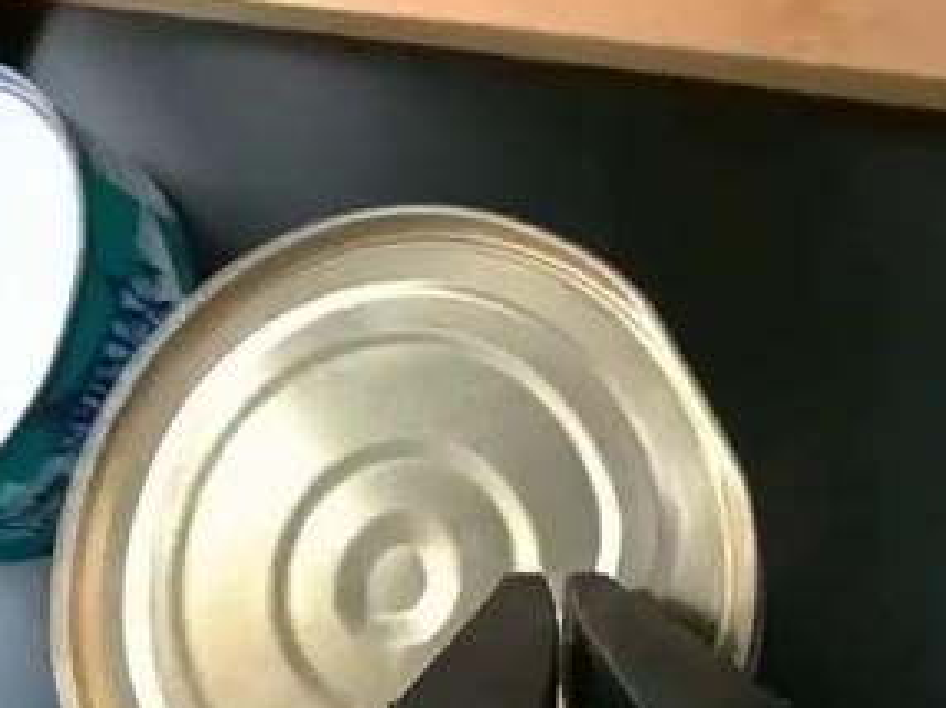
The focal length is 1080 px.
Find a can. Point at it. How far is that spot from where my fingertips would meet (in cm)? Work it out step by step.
Where the fingertips would meet: at (558, 618), depth ≈ 11.0 cm
Can: at (408, 418), depth ≈ 12.2 cm
Forward = object depth - fingertip depth = 12.2 - 11.0 = 1.2 cm
Right of the fingertips ≈ -1.6 cm
Down from the fingertips ≈ -2.0 cm
Distance = sqrt(forward^2 + right^2 + down^2) = sqrt(1.2^2 + (-1.6)^2 + (-2.0)^2) = 2.8 cm
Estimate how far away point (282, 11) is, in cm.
19.1
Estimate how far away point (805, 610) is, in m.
0.140
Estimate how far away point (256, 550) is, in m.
0.123
